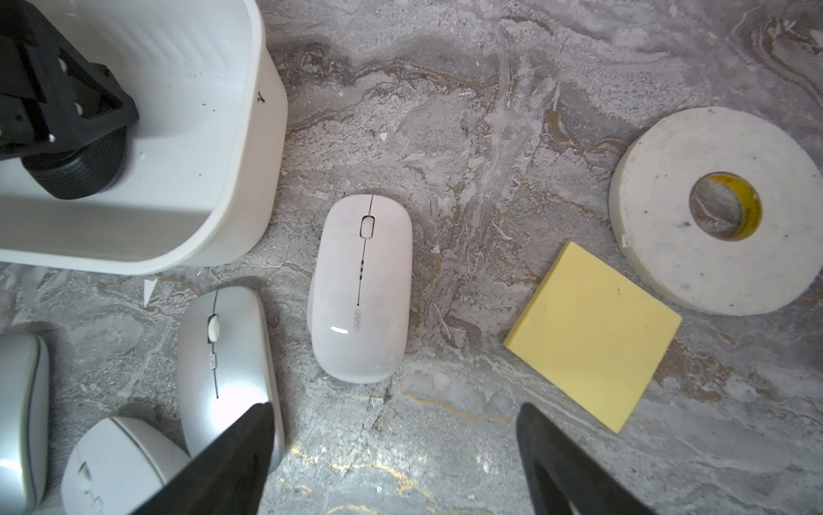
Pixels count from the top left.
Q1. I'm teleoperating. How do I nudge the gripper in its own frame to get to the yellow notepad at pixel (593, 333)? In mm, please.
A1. right by 119 millimeters, down by 30 millimeters and forward by 74 millimeters

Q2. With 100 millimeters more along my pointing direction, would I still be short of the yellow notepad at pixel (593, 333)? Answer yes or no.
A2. no

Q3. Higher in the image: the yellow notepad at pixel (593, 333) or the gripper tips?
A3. the yellow notepad at pixel (593, 333)

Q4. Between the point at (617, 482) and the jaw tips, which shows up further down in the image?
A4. the point at (617, 482)

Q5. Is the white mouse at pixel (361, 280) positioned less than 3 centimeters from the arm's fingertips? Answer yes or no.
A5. no

